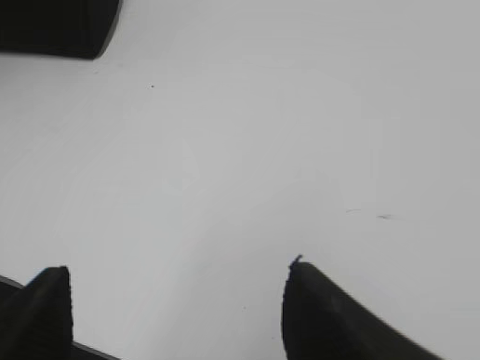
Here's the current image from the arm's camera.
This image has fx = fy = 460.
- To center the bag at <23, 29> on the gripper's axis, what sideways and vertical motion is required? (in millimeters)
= 125 left, 49 up
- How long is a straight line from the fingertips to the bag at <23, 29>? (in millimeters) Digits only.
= 343
